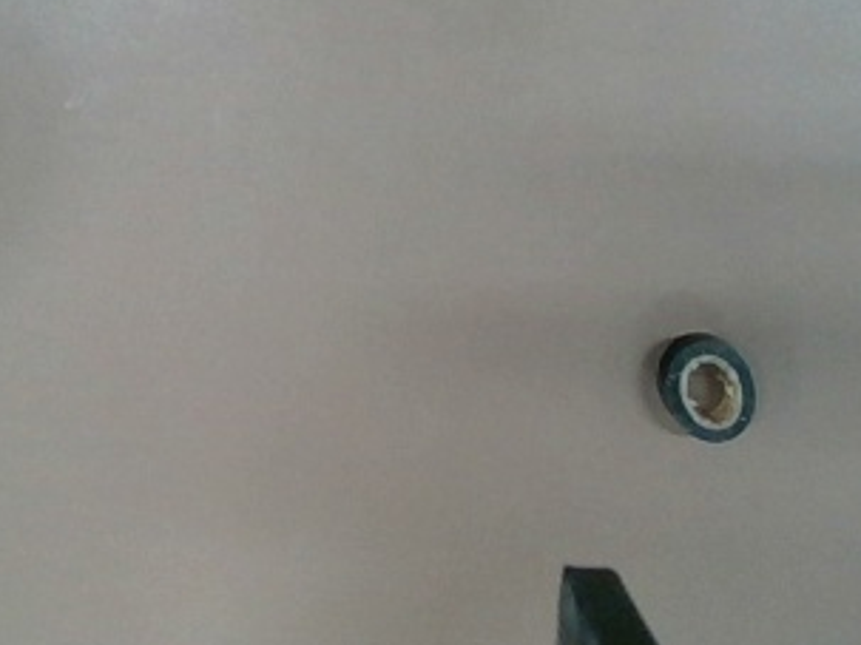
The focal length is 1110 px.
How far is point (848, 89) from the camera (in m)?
0.574
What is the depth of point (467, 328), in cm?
60.5
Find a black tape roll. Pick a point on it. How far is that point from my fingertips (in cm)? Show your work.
Where the fingertips would meet: pixel (235, 639), depth ≈ 16.4 cm
Black tape roll: pixel (703, 373), depth ≈ 59.4 cm
Ahead = object depth − fingertip depth = 59.4 − 16.4 = 43.0 cm
Right of the fingertips ≈ 22.6 cm
Down from the fingertips ≈ 2.0 cm
Distance = √(ahead² + right² + down²) = √(43.0² + 22.6² + 2.0²) = 48.6 cm
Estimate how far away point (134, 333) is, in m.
0.615
